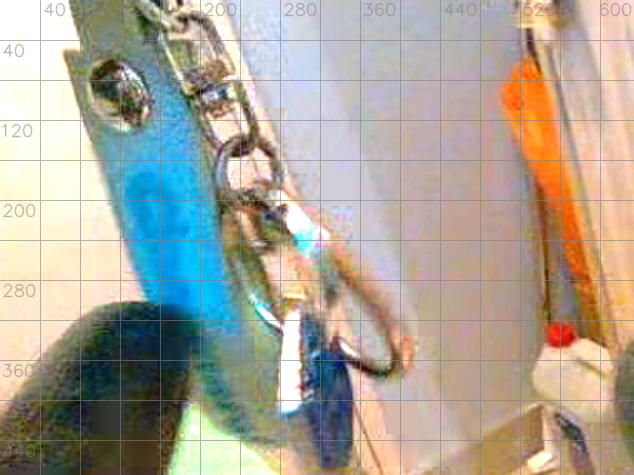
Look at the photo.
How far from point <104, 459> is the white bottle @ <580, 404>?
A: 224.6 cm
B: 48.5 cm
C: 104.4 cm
C
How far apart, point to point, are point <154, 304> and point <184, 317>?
0.4 cm
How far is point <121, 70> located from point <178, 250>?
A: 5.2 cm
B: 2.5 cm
B
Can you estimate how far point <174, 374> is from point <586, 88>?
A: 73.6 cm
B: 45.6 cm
A
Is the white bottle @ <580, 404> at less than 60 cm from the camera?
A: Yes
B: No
B
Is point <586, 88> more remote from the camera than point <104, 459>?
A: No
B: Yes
B
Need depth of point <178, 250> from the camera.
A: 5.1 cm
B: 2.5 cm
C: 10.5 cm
C
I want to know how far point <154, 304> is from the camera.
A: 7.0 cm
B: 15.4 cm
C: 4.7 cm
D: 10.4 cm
D
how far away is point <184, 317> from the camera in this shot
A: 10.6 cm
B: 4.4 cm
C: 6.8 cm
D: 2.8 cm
A
